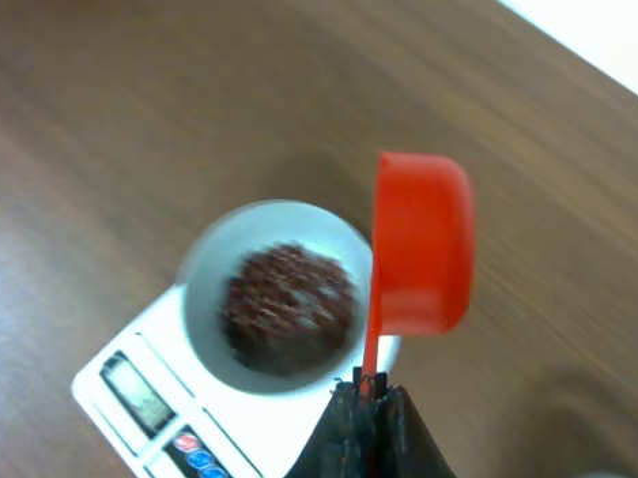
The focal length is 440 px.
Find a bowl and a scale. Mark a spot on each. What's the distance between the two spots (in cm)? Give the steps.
Bowl: pixel (265, 224), depth ≈ 29.5 cm
Scale: pixel (199, 435), depth ≈ 29.9 cm
Gap across the image ≈ 15.1 cm
Depth gap = 29.9 - 29.5 = 0.4 cm
Straight-line distance = sqrt(gap across the image^2 + depth gap^2) = sqrt(15.1^2 + 0.4^2) = 15.1 cm
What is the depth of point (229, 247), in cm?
29.2
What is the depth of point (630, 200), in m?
0.392
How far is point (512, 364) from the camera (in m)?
0.343
